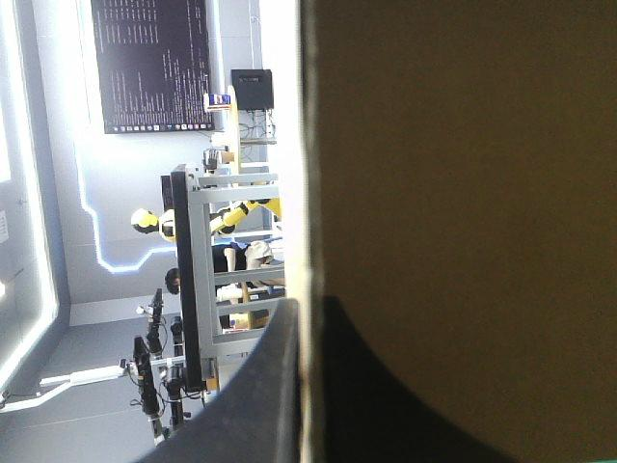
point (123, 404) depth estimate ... 3.9 meters
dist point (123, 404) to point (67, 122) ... 2.8 meters
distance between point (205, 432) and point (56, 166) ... 5.4 meters
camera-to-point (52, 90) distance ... 4.7 meters
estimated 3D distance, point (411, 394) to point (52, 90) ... 5.4 meters
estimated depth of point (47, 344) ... 4.7 meters
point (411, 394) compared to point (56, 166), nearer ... point (411, 394)
